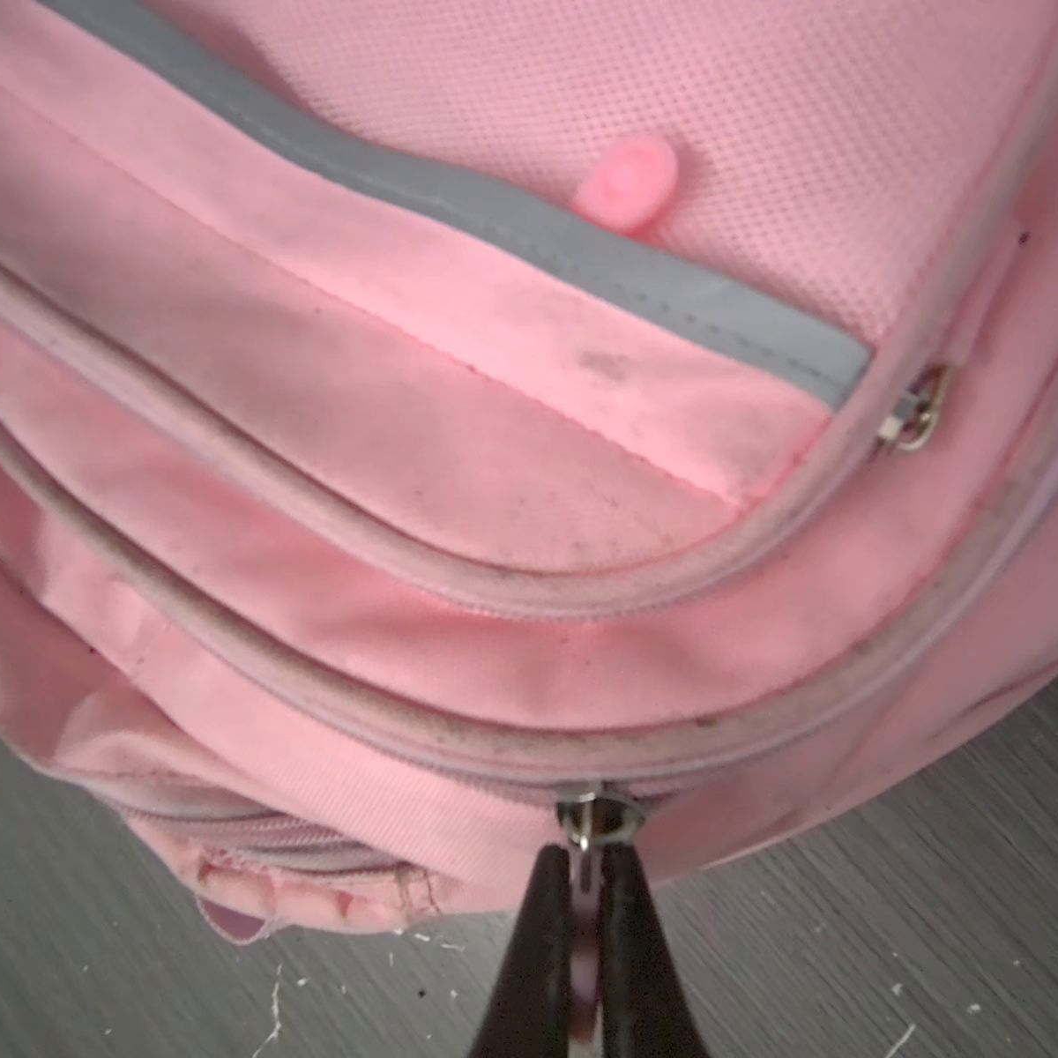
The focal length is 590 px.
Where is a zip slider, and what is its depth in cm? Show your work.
Pixel: (914, 420)
Edge pixels: (892, 451), (953, 368)
Span in the image = √((953 - 892)² + (451 - 368)²) = 103 px
Real span ≈ 1.2 cm
Distance = focal length × real span / span in the image = 590 × 1.2 / 103 = 6.9 cm
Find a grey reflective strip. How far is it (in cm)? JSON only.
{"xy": [679, 295], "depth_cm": 7.5}
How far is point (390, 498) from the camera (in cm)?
8.6
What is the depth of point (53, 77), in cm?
11.0
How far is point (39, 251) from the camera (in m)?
0.107
